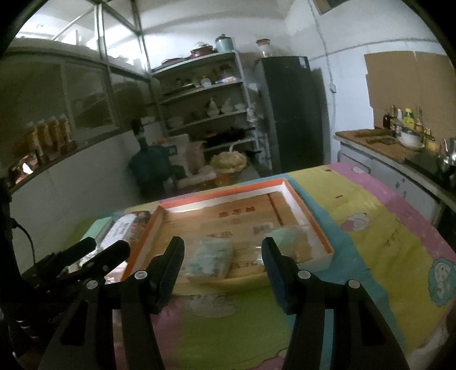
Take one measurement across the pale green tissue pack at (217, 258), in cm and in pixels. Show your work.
Real size ≈ 5.7 cm
Opposite edges: (191, 257), (232, 259)
Apparent size = √((232 - 191)² + (259 - 257)²) = 41 px
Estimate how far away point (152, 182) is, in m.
1.03
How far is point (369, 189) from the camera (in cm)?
28.9
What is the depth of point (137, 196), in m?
1.03
